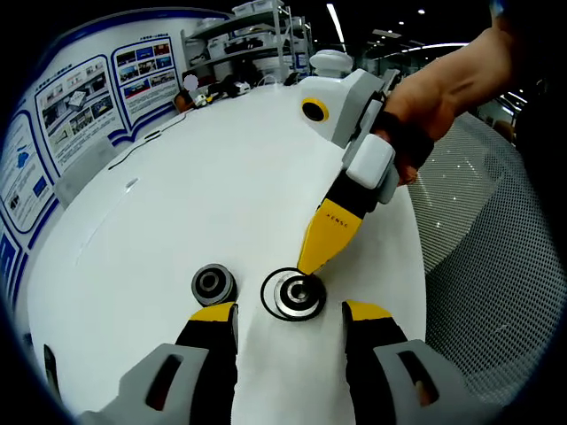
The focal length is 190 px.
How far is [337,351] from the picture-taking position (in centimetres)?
11.9

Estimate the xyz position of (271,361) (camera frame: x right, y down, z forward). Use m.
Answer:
(-0.013, 0.115, 0.117)

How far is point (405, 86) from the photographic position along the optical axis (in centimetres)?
10.7

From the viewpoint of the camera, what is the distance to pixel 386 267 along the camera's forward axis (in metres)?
0.17

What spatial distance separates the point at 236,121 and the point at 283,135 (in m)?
0.24

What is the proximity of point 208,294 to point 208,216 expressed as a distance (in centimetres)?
12.3

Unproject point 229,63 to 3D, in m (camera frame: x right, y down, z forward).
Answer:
(-0.949, -2.465, 2.156)

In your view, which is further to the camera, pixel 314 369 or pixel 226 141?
pixel 226 141

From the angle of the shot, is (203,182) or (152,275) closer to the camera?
(152,275)

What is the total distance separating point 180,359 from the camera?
0.151ft

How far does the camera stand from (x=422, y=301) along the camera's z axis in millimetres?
133

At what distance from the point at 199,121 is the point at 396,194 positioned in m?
0.75

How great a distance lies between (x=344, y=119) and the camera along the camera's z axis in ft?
0.46

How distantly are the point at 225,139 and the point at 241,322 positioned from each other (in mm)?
425

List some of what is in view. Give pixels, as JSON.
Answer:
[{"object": "thin black rubber ring", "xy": [262, 300]}]

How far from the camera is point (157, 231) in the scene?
228 millimetres

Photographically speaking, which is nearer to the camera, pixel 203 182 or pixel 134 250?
pixel 134 250

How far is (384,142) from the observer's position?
9.8 cm
